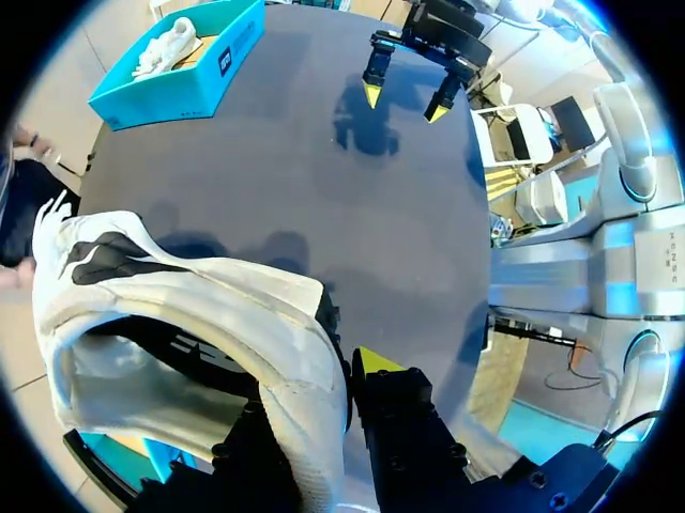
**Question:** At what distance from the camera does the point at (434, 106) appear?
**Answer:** 24.2 centimeters.

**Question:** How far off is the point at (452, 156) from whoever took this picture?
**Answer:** 44.5 centimeters.

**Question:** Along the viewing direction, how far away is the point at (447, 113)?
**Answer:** 45.9 centimeters.

